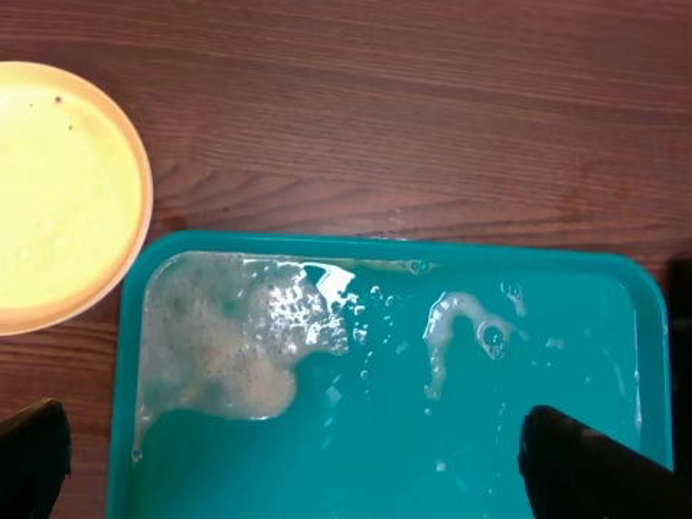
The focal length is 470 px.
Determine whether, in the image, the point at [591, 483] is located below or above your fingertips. below
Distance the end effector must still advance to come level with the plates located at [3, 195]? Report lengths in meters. 0.245
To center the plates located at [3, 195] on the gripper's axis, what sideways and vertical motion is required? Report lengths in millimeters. 207 left, 31 down
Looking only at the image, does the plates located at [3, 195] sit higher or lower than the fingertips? higher
